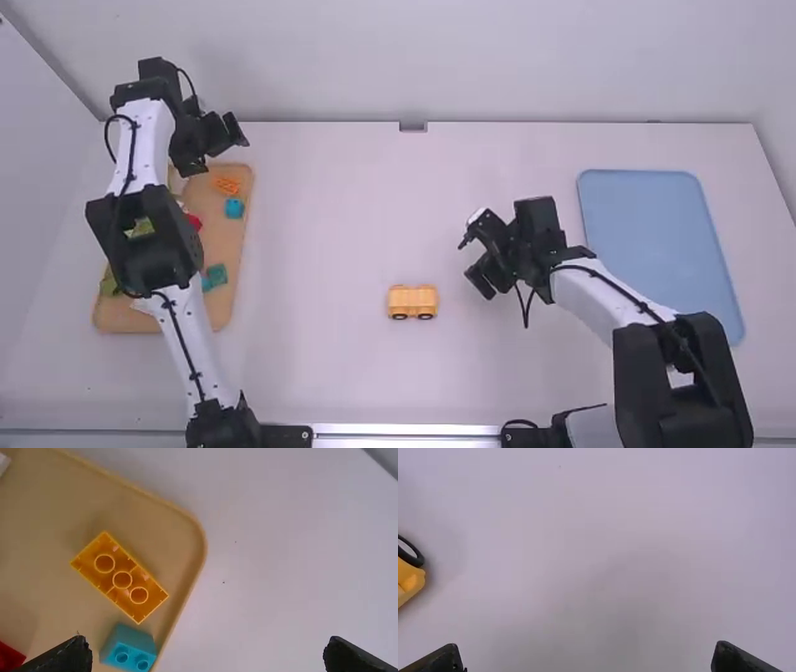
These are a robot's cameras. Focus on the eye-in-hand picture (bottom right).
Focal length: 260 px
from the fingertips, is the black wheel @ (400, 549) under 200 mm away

Yep

